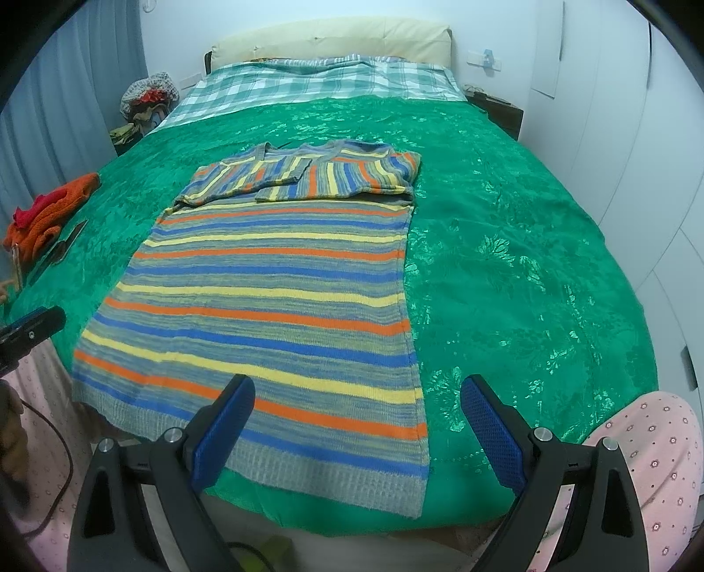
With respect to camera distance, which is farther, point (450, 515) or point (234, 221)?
point (234, 221)

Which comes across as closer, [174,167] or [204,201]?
[204,201]

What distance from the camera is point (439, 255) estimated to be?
267 millimetres

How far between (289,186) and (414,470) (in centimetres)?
37.4

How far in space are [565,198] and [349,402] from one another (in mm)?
449

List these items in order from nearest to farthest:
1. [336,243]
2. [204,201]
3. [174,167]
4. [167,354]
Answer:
1. [167,354]
2. [336,243]
3. [204,201]
4. [174,167]

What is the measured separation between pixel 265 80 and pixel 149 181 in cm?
116.7

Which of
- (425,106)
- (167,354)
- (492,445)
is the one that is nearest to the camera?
(492,445)

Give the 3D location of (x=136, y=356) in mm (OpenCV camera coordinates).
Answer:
(-217, 50, 202)

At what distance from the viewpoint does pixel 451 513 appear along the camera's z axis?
14.0 cm

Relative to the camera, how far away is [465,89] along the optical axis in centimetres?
132.4

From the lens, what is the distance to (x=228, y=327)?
0.223 metres

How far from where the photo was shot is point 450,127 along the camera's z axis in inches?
21.82

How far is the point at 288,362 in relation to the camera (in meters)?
0.204

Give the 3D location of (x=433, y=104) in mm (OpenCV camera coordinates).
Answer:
(291, -756, 789)

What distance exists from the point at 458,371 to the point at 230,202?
1.218ft

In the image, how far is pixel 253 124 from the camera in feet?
2.198

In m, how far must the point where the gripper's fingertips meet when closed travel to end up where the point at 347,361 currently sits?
0.075

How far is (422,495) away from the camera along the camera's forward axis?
146 mm

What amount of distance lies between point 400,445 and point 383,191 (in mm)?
299

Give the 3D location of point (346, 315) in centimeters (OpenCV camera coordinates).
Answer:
(-0.7, 0.8, 22.8)

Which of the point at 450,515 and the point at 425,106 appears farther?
the point at 425,106

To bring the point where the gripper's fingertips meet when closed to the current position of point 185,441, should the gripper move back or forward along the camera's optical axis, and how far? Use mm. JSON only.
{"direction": "back", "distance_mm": 62}

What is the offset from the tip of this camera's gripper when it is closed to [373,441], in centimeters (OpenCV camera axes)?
(1.1, 5.6, 4.1)

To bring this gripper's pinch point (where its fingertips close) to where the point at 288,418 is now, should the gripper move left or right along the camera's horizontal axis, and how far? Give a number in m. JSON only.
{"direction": "left", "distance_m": 0.049}

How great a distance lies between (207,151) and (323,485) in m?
0.723

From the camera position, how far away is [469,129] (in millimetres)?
552
